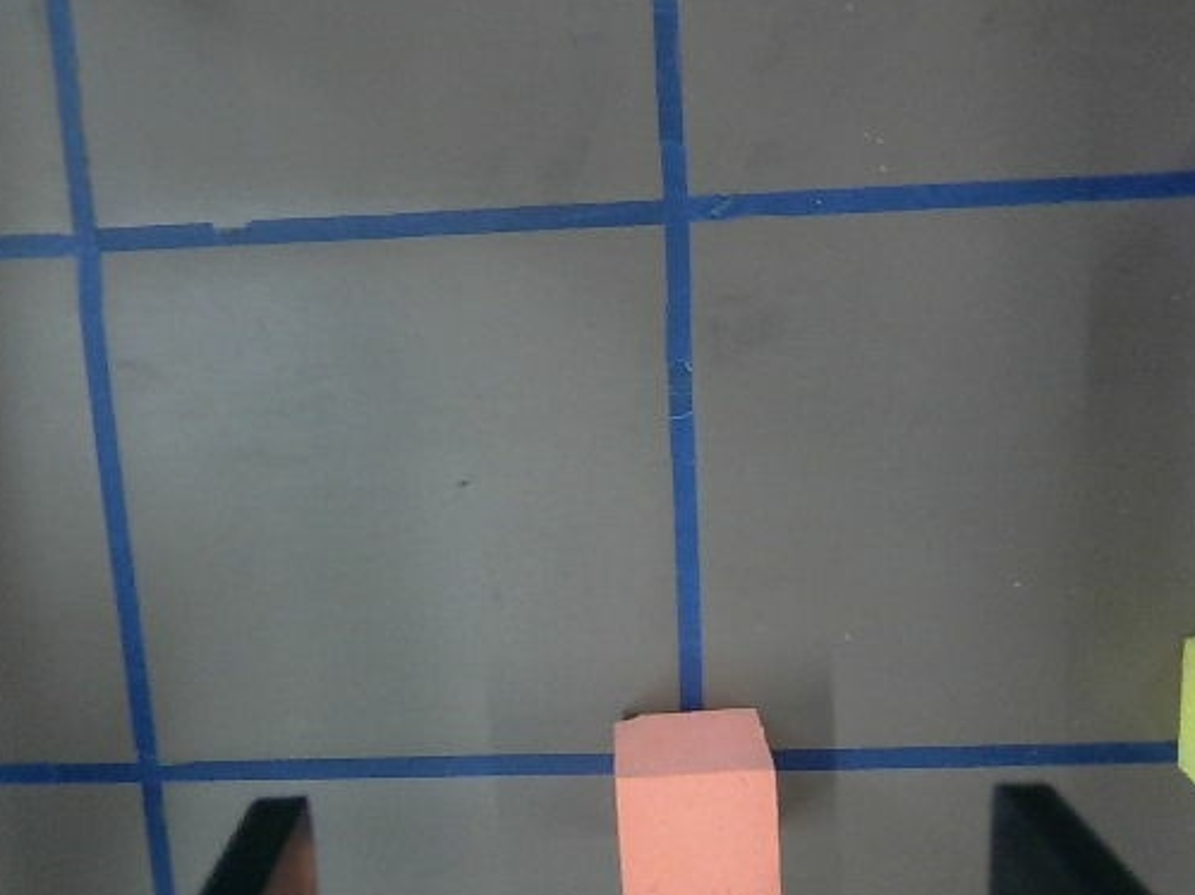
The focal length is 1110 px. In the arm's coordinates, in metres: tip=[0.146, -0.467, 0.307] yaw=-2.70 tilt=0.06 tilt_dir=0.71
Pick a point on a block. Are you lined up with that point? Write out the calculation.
Block: pixel (698, 838)
Spot straight below the gripper: (637, 470)
Offset right in the image ≈ 0.022 m
Offset up in the image ≈ -0.136 m
Image right, in the arm's axes = (cos(yaw), sin(yaw)) = (cos(-2.70), sin(-2.70)) = (-0.904, -0.427)
Image up, in the arm's axes = (-sin(yaw), cos(yaw)) = (0.427, -0.904)
Move = offset right · image right + offset up · image up = 0.022 · (-0.904, -0.427) + (-0.136) · (0.427, -0.904) = (-0.078, 0.114) m
Goal = tip + move = (0.146, -0.467) + (-0.078, 0.114) = (0.068, -0.353) m
Length of the move = √((-0.078)² + 0.114²) = 0.138 m
Lined up (within 0.02 m)? 0.138 ≥ 0.02, so no
